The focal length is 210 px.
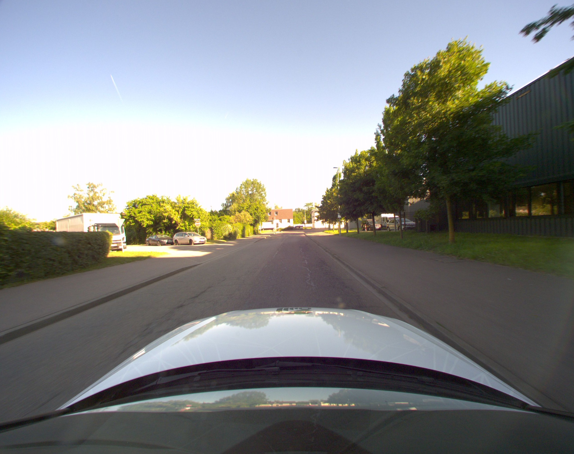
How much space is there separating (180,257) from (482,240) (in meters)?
16.1

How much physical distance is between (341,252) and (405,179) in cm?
465

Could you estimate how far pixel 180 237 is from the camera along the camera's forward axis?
24.3 m

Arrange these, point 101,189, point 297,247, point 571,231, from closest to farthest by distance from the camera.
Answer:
point 571,231
point 297,247
point 101,189

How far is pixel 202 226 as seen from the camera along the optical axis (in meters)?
27.3

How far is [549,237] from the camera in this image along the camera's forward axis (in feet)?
32.1

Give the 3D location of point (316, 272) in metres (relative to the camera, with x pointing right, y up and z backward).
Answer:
(0.87, -1.58, -7.35)

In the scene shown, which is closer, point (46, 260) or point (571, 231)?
point (46, 260)

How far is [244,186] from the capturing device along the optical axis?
53899mm

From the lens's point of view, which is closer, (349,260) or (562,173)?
(349,260)

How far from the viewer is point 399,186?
1129 centimetres

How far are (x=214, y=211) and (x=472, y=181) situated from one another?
61.7 m

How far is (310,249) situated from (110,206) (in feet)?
163

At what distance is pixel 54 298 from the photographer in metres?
5.31

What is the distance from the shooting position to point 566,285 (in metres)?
4.27

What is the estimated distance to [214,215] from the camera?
57505mm

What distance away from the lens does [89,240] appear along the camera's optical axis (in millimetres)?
9889

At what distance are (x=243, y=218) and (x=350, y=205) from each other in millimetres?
21828

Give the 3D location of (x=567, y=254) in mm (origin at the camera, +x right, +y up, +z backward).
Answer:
(7547, -766, -5875)

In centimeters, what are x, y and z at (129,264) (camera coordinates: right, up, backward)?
(-819, -193, -1089)

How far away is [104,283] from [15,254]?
290 cm

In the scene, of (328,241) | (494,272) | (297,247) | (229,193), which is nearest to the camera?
(494,272)

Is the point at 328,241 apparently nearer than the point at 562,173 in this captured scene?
No
